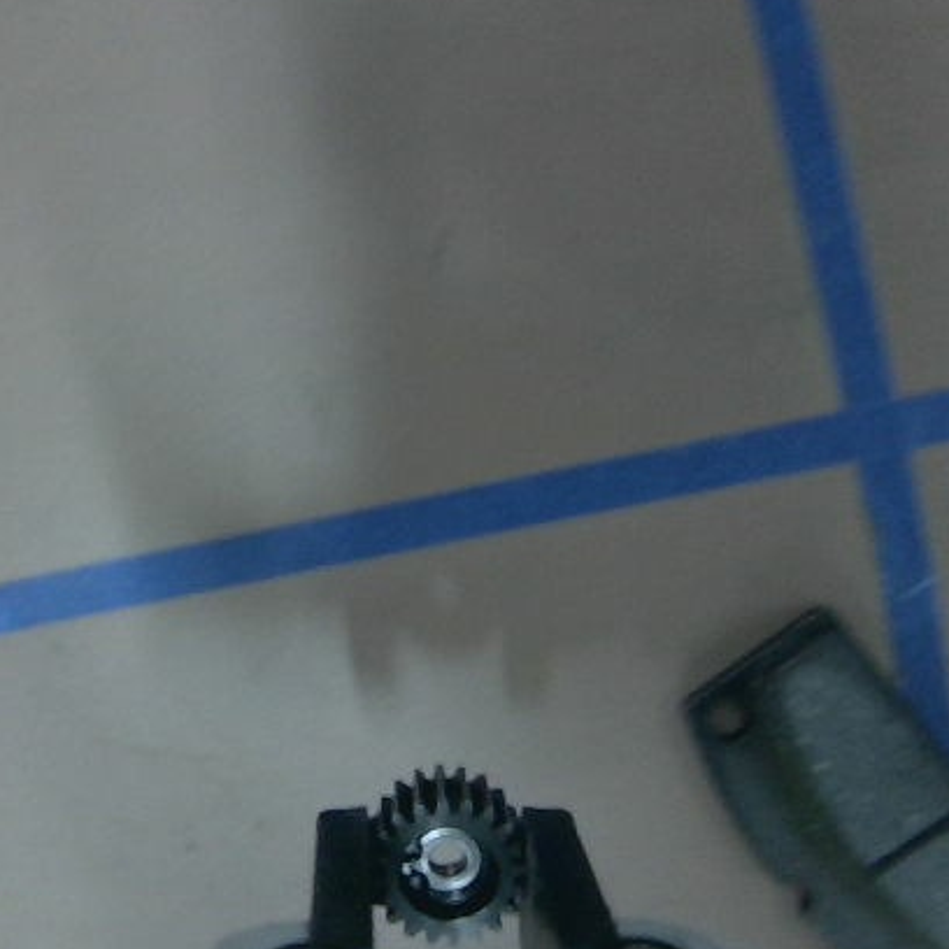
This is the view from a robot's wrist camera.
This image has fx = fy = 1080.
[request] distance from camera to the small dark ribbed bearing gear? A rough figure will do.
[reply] 15 cm.
